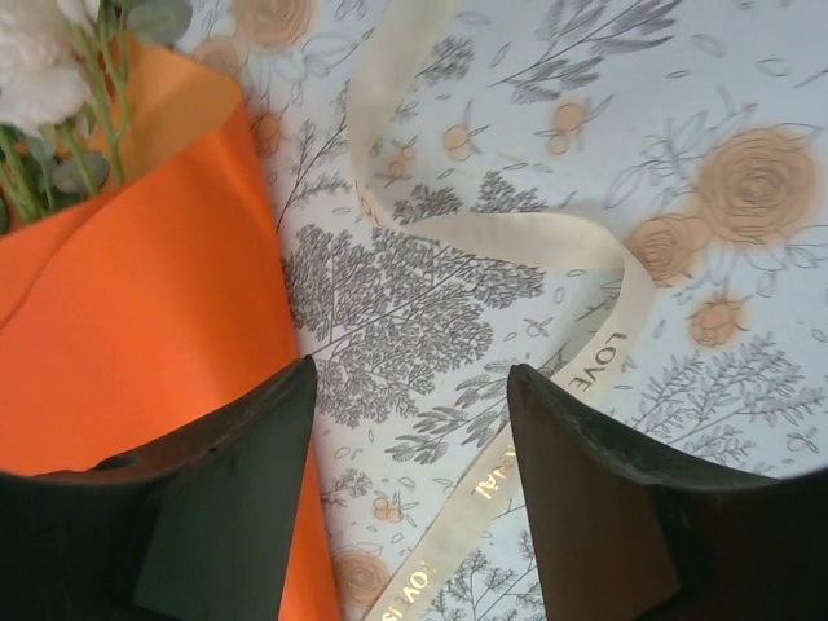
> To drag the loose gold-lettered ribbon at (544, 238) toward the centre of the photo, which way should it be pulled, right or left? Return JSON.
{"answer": "left"}
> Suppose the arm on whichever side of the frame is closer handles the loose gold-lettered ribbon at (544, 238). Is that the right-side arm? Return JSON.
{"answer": "yes"}
